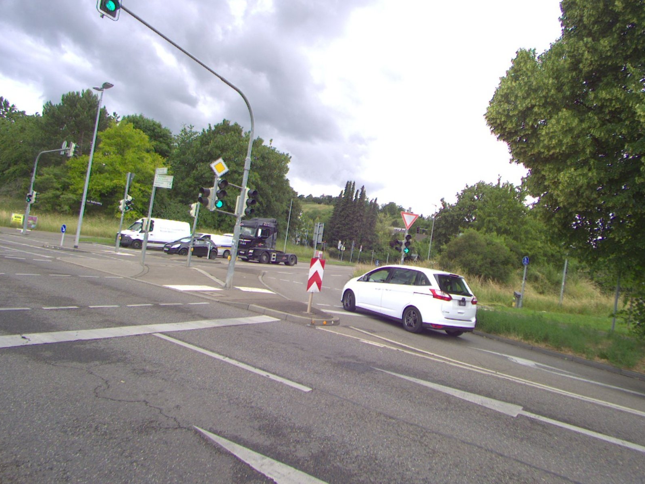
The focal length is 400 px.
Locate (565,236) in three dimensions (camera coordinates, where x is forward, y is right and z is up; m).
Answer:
(11.76, 7.40, 0.17)

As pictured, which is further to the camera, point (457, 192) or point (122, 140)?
point (122, 140)

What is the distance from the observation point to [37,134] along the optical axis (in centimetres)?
5268

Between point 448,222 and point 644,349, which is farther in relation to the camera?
point 448,222

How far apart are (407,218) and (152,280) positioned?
10.7 m

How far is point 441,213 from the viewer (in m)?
44.4

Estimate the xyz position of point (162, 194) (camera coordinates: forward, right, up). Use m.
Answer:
(52.29, -20.45, 5.86)

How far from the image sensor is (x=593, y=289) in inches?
1055

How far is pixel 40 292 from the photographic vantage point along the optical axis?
8120 millimetres

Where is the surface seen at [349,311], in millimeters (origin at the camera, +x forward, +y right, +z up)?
(11827, 813, -2020)

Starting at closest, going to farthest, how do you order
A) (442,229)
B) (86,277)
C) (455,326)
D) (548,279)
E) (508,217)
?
(455,326)
(86,277)
(548,279)
(508,217)
(442,229)

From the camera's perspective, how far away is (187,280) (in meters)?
13.5

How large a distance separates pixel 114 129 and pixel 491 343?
169 ft

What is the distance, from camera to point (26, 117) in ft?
191

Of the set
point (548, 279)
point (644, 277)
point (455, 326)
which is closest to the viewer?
point (455, 326)

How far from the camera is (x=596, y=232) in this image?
37.7ft

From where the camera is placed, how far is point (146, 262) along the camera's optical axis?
62.1ft

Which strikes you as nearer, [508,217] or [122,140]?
[508,217]

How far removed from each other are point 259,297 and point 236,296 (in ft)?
2.17

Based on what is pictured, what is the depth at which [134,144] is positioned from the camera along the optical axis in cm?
4994

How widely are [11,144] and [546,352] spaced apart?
208 ft

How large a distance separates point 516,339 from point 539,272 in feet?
62.3

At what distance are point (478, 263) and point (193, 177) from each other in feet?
141
